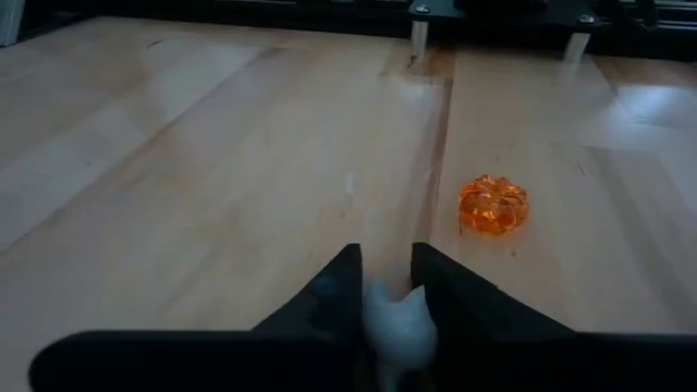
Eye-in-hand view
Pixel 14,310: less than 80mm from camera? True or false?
False
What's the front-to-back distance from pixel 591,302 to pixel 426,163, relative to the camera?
~53mm
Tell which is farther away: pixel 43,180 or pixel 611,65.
Pixel 611,65
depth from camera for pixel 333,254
~124mm
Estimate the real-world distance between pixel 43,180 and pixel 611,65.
~330mm
